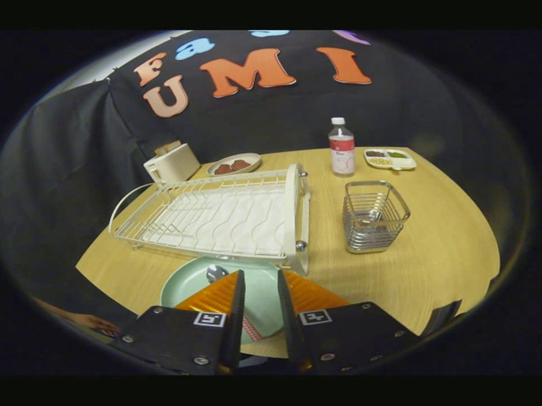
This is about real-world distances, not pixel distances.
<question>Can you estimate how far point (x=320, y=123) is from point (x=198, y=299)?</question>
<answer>27.5 inches</answer>
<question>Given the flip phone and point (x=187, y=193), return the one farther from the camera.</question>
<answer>I can't tell, because I don't see any flip phone.</answer>
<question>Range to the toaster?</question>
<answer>22.7 inches</answer>
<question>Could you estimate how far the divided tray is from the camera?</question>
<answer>17.8 inches</answer>
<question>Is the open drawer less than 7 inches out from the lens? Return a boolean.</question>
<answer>No open drawer in view, so I can't say.</answer>
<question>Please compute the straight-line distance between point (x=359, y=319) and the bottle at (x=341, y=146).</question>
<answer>15.8 inches</answer>
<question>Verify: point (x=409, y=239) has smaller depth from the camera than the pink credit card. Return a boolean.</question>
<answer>I can't see the pink credit card here.</answer>
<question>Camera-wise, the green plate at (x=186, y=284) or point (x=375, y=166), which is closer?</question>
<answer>the green plate at (x=186, y=284)</answer>
